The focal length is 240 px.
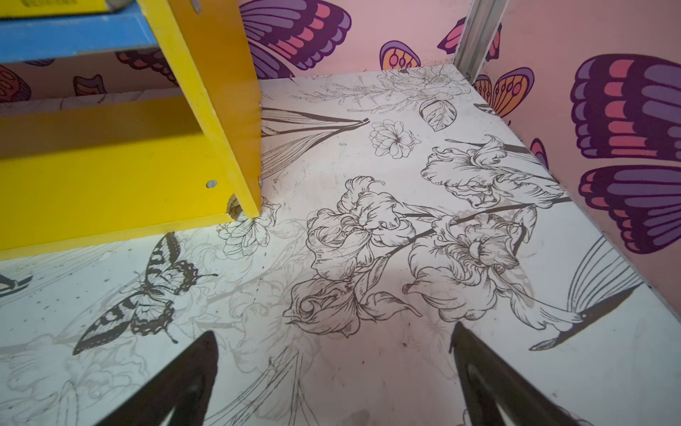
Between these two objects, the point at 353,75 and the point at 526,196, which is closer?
the point at 526,196

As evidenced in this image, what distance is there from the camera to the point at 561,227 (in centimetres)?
20.1

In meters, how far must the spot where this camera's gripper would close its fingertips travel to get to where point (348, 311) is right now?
0.075

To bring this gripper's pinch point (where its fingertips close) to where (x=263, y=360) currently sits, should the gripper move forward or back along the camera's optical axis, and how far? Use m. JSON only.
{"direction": "forward", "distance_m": 0.057}

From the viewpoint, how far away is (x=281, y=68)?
0.388 metres

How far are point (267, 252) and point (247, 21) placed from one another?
0.327 meters

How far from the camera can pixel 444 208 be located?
216mm

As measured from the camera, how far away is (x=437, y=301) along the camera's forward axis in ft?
0.555

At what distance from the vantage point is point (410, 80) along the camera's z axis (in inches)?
13.72

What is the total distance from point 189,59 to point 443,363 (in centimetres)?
21.4

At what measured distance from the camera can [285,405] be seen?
138mm

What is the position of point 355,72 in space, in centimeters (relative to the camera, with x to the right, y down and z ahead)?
(3.2, -19.3, 36.7)

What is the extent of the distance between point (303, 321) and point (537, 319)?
0.517ft

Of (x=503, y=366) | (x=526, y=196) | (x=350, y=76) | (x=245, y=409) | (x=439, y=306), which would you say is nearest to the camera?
(x=503, y=366)

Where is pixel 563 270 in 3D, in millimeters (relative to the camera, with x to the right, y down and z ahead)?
(172, 45, 180)

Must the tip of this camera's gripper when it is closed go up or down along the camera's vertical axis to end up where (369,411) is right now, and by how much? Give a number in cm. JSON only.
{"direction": "down", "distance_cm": 5.8}

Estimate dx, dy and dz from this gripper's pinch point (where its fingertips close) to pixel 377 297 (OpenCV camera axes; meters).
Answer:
(0.032, 0.010, 0.078)

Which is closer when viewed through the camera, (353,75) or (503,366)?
(503,366)

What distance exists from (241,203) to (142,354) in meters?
0.112

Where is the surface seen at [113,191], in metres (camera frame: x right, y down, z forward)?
(-0.204, -0.013, 0.221)

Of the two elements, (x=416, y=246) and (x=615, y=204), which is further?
(x=615, y=204)

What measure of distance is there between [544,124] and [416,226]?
0.244 m

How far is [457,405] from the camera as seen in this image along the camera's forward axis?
5.35 inches

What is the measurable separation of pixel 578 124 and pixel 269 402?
0.379 m

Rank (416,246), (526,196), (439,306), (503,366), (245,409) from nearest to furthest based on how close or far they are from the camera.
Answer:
(503,366)
(245,409)
(439,306)
(416,246)
(526,196)

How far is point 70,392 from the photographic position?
143 mm

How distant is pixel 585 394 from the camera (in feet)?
0.450
